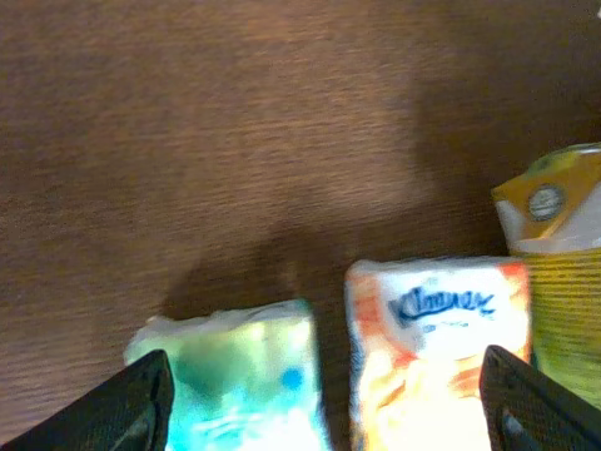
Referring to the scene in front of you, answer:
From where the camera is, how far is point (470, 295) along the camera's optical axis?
10.6cm

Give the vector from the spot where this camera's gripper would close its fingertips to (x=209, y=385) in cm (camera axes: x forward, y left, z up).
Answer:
(1.2, 2.9, -0.7)

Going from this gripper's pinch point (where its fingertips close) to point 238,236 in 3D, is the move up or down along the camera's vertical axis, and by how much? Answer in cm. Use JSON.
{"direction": "up", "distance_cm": 3.0}

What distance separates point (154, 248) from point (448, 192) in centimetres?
10.4

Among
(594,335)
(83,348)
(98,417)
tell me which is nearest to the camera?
(98,417)

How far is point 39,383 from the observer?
5.39 inches

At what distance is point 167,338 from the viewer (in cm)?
10.9

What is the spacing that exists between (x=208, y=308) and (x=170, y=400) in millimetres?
44

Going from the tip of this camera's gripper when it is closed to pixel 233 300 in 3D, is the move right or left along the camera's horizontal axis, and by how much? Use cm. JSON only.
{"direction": "left", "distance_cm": 2.8}

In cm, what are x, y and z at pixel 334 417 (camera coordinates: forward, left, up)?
(14.0, -1.2, -6.7)

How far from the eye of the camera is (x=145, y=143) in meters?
0.14

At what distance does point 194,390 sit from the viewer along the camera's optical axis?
4.19 inches

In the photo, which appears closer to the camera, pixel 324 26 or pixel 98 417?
pixel 98 417

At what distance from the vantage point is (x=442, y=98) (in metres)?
0.14

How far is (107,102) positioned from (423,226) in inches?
4.55

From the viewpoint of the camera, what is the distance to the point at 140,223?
13.9 centimetres

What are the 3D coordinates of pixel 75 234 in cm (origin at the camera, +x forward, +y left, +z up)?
(13.8, 7.3, -0.3)

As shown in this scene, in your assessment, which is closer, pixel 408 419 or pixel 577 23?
pixel 408 419

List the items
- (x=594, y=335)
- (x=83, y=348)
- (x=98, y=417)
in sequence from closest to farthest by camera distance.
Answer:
(x=98, y=417) < (x=594, y=335) < (x=83, y=348)

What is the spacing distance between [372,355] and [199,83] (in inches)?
4.10

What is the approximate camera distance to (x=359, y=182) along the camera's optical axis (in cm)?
14.2

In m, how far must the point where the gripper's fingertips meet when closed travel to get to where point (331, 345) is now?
0.05

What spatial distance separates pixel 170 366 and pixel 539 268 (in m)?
0.10

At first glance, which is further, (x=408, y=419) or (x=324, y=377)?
(x=324, y=377)

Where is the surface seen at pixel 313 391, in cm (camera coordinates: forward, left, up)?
(11.1, -0.4, -4.5)

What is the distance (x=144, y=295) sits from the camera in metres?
0.14

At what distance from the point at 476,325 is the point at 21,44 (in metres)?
0.17
